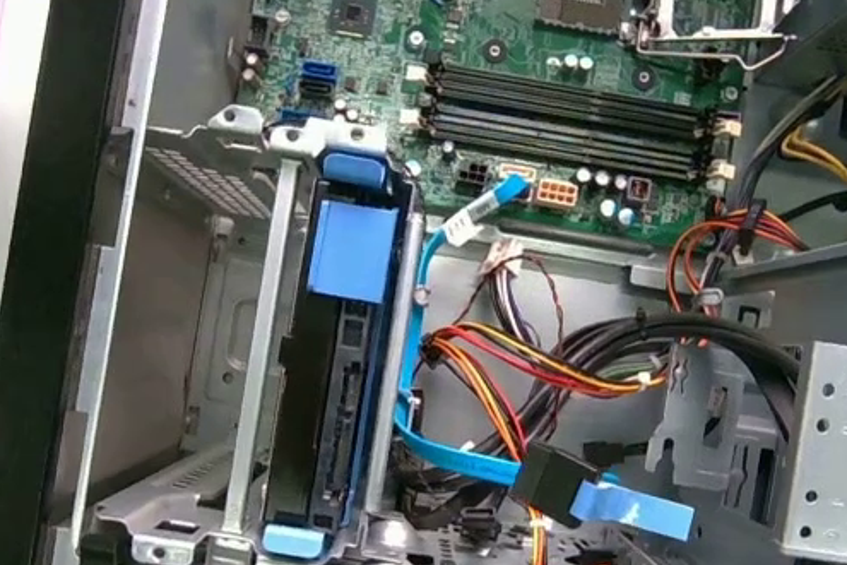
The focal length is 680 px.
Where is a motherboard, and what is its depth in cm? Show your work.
Location: (474, 36)
Endpoints: (238, 65), (741, 85)
Apparent span = √((741 − 238)² + (85 − 65)²) = 503 px
Real span ≈ 24.8 cm
Depth = focal length × real span / apparent span = 680 × 24.8 / 503 = 33.5 cm
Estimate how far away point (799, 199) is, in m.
0.345
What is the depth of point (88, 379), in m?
0.179
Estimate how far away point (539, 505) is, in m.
0.145
